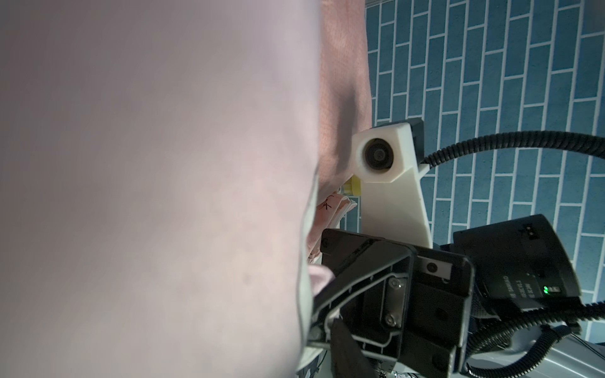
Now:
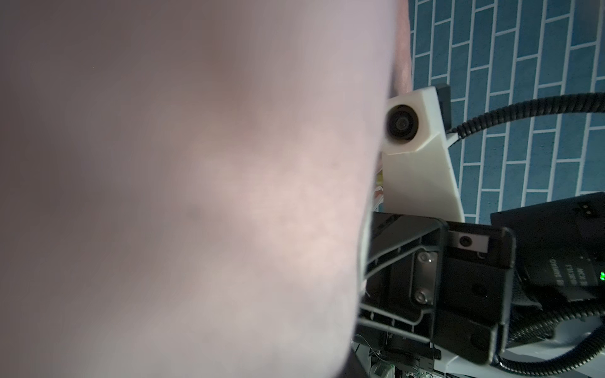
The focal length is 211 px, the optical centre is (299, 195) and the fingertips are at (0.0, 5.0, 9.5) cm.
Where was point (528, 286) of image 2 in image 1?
[488, 299]
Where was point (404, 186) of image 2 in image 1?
[380, 213]
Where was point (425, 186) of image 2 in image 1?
[398, 214]
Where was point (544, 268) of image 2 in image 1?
[499, 284]
